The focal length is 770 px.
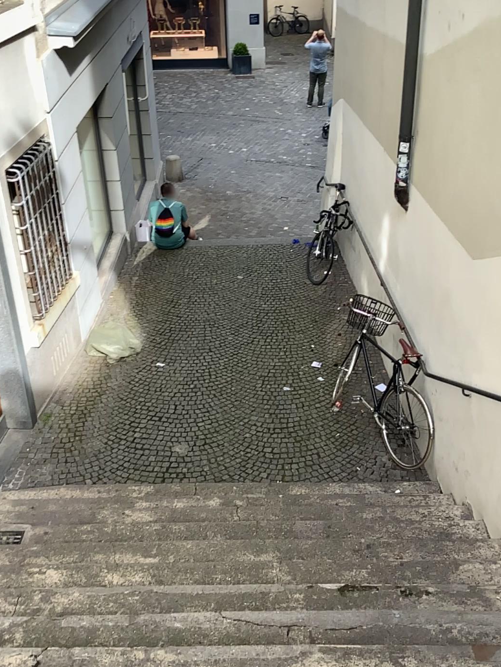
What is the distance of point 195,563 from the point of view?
4072mm

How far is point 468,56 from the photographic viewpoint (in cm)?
468

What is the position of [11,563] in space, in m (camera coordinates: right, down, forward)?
(-1.25, 1.21, 4.08)

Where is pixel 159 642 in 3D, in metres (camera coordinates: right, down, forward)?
(-0.37, 1.25, 3.13)

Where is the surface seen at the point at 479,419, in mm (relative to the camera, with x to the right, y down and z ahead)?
(1414, 533, 4680)

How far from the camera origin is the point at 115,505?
502 cm

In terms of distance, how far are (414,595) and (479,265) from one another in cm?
209

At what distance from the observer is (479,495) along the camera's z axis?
4738 millimetres

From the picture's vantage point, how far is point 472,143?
15.5 ft

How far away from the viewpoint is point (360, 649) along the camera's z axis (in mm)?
3010

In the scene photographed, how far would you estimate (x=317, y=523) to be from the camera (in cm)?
467

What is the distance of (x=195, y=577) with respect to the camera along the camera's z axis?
3.88m

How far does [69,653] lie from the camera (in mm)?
3015
